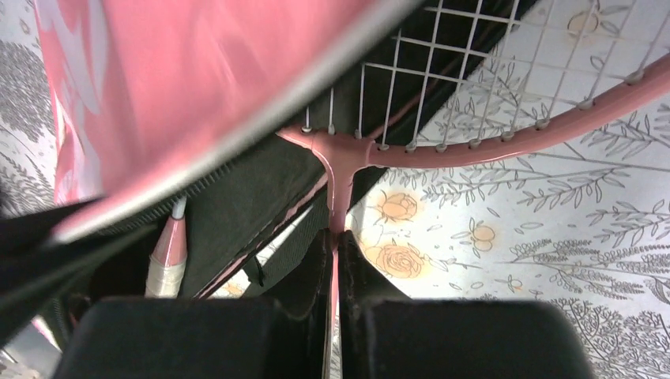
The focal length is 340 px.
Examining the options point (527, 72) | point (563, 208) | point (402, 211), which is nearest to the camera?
point (527, 72)

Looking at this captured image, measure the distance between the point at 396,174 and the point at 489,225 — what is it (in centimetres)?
5.3

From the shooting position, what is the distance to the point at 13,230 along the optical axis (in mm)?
83

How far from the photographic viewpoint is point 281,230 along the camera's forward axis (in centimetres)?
22.1

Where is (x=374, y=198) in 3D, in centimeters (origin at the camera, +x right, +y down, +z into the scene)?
(2.0, 0.3, 18.5)

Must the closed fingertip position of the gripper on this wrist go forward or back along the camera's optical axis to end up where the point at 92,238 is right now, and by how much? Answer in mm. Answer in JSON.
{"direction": "back", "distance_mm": 56}

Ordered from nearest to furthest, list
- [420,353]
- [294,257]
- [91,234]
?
[420,353], [91,234], [294,257]

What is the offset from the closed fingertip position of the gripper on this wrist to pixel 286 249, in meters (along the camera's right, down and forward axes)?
(-0.035, 0.020, 0.084)

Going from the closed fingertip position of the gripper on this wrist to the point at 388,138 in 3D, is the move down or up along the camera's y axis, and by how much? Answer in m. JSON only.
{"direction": "up", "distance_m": 0.043}

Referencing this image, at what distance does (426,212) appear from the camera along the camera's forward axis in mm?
178

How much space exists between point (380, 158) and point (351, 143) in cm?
1.1

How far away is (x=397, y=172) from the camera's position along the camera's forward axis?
0.562ft

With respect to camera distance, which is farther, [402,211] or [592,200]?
[402,211]

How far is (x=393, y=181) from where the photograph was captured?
0.576 feet

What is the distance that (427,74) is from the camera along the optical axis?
13.5cm

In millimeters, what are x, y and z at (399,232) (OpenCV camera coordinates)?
(34, 22, 192)

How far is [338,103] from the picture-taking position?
0.158 metres

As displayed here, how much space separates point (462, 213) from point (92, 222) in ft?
0.497

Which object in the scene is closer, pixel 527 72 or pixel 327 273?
pixel 327 273

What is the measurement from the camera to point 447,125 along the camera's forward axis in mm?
149

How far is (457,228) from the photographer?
0.177 meters

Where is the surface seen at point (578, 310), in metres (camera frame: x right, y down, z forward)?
(0.127, 0.062, 0.179)

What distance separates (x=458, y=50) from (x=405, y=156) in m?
0.049

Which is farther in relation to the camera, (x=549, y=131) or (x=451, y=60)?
(x=451, y=60)

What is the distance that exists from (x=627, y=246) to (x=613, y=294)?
0.102ft

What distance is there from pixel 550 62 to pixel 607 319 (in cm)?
13.9

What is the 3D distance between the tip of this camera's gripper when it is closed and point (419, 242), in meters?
0.062
